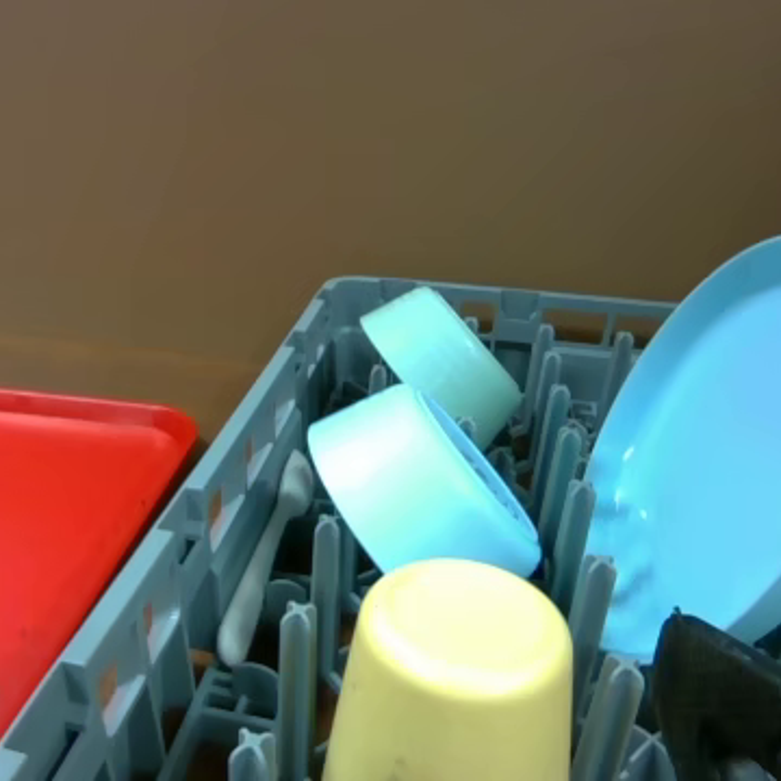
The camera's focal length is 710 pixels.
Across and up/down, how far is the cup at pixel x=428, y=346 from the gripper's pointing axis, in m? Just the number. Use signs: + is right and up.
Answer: [0.061, -0.075]
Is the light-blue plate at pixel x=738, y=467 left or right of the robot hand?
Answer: right
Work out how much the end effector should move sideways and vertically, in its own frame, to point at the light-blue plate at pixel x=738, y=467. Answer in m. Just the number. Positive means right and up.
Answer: [0.178, -0.083]
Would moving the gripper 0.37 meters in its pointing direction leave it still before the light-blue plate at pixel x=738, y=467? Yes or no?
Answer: No
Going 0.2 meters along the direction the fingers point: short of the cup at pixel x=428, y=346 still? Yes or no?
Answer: Yes
